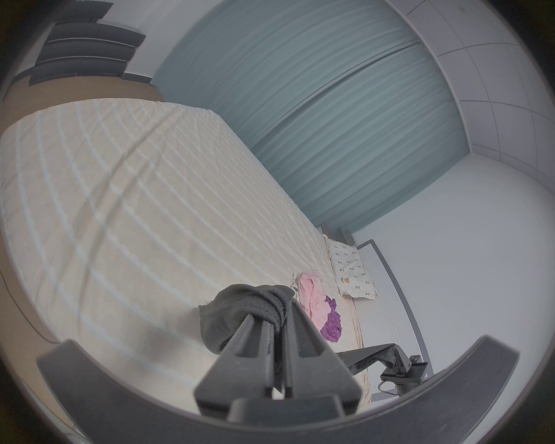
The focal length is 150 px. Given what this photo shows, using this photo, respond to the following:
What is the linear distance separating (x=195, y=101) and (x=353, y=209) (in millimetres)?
2262

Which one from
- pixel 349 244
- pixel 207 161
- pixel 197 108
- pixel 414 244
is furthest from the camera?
pixel 349 244

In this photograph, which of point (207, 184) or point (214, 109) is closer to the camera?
point (207, 184)

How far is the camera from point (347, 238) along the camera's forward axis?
70.34 inches

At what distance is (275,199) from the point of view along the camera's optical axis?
1.060 metres

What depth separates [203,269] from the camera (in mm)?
357

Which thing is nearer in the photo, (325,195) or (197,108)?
(197,108)

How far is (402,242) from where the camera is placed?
125.6 cm

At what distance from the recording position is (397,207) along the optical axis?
1.600 metres

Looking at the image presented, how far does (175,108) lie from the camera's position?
1.944 ft

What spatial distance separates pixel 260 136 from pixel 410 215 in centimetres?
190.0

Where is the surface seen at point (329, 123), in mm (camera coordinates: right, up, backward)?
(525, 985, -1284)

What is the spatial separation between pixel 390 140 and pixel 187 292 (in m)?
2.021

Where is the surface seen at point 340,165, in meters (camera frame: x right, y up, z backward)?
(0.690, 0.608, -1.490)

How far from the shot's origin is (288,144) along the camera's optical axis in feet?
4.732

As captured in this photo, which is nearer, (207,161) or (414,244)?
(207,161)

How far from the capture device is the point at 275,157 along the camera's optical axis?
153.1 cm

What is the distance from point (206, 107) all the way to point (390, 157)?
2107 mm

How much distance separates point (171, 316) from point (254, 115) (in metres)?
1.680

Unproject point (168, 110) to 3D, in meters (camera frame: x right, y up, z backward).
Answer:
(-0.538, 0.556, -0.536)

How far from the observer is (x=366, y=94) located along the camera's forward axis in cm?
107.2

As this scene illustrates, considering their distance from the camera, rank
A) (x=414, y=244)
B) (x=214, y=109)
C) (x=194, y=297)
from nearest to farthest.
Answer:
(x=194, y=297)
(x=414, y=244)
(x=214, y=109)

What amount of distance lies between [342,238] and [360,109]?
147.4cm
